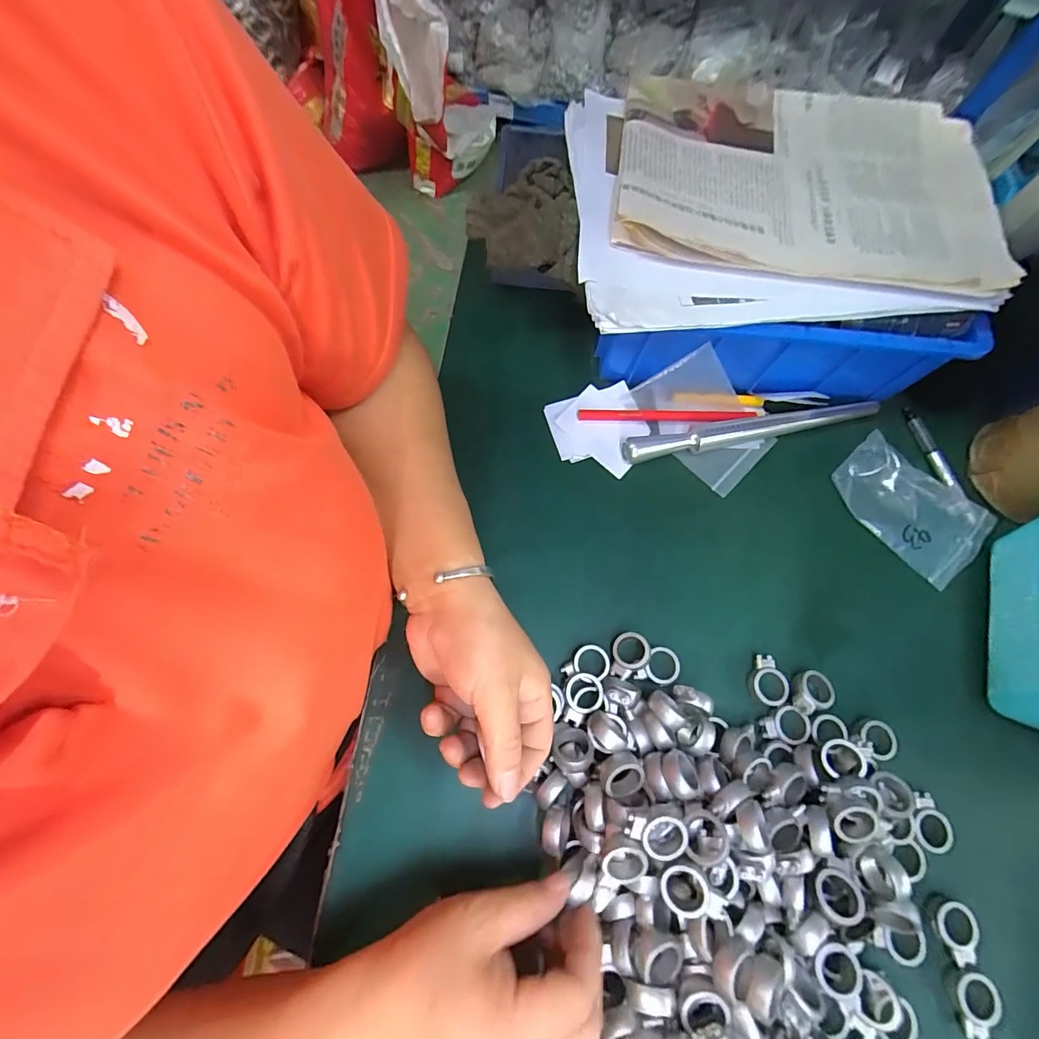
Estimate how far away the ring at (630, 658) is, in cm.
32.0
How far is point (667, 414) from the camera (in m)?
0.38
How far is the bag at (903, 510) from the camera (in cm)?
37.6
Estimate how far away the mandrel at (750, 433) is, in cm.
38.3
